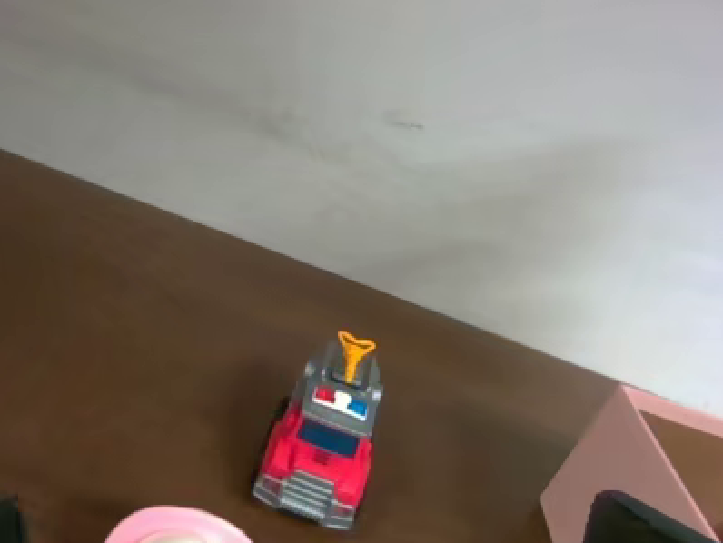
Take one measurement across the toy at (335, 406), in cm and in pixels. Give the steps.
Physical size ≈ 10.7 cm
Endpoints: (298, 515), (359, 340)
Size in pixels = sqrt((359 - 298)^2 + (515 - 340)^2) = 185 px
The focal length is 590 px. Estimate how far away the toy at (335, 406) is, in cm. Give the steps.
Distance from the camera = focal length * physical size / size in pixels = 590 * 10.7 / 185 = 34.1 cm
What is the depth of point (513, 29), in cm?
51.2
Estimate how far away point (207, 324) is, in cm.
47.3
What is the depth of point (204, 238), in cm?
61.4
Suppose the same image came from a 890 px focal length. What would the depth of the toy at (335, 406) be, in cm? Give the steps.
Distance from the camera = focal length * physical size / size in pixels = 890 * 10.7 / 185 = 51.5 cm
